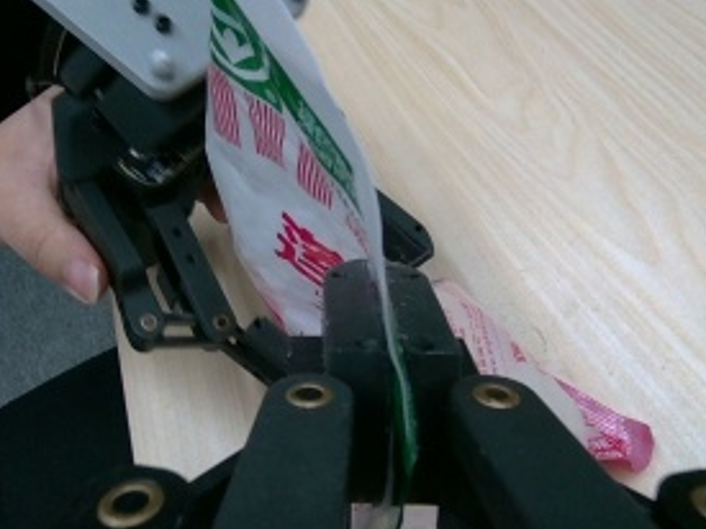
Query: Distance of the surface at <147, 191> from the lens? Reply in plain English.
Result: The surface at <147, 191> has a depth from the camera of 175mm.
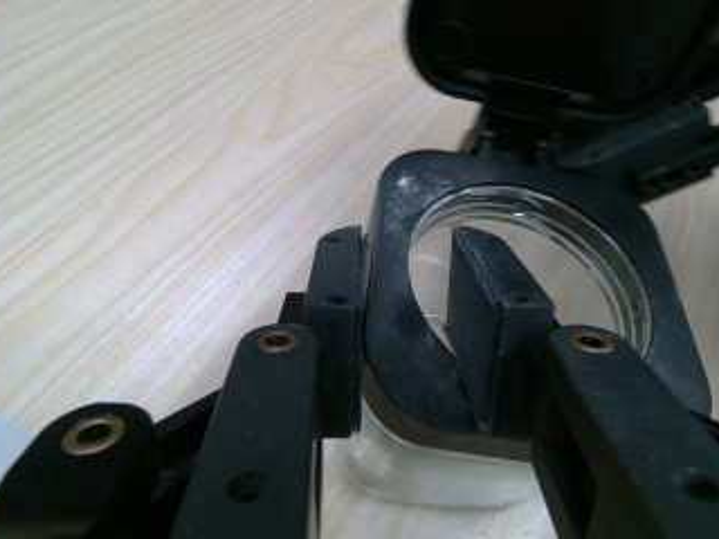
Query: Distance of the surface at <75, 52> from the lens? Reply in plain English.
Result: The surface at <75, 52> has a depth from the camera of 253mm.
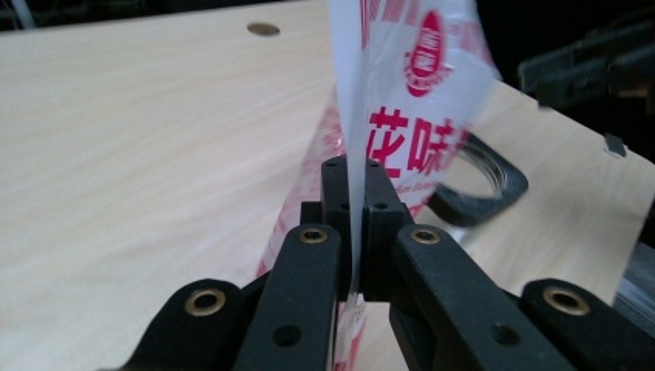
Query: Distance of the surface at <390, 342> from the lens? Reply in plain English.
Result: The surface at <390, 342> has a depth from the camera of 214mm.
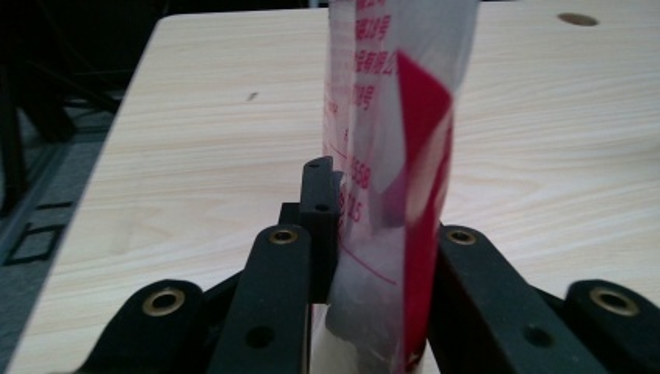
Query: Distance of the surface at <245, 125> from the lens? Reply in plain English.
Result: The surface at <245, 125> has a depth from the camera of 272mm.
